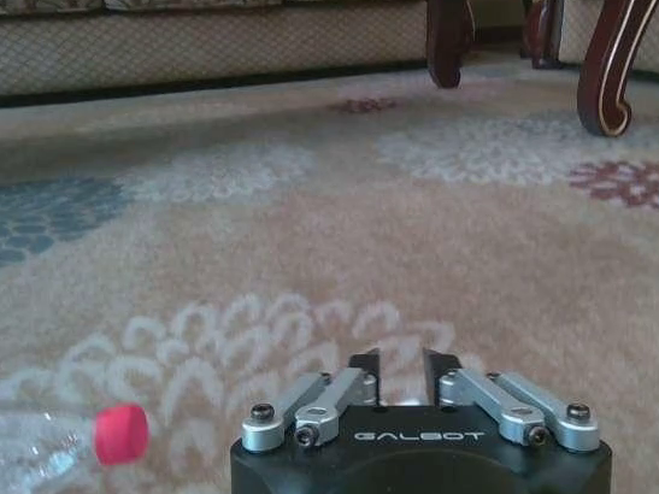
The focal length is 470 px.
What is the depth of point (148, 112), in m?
1.361
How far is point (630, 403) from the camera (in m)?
0.315
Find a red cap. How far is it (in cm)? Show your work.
Position in the image: (122, 433)
Edge pixels: (121, 405), (121, 463)
Apparent size = 463 - 405 = 58 px
Real size ≈ 3.1 cm
Distance = focal length * real size / apparent size = 470 * 3.1 / 58 = 25.1 cm
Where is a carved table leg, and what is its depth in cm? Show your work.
Position in the image: (448, 23)
Edge pixels: (428, 32), (465, 33)
Apparent size = sqrt((465 - 428)^2 + (33 - 32)^2) = 37 px
Real size ≈ 11.6 cm
Distance = focal length * real size / apparent size = 470 * 11.6 / 37 = 147.4 cm
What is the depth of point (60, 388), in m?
0.351
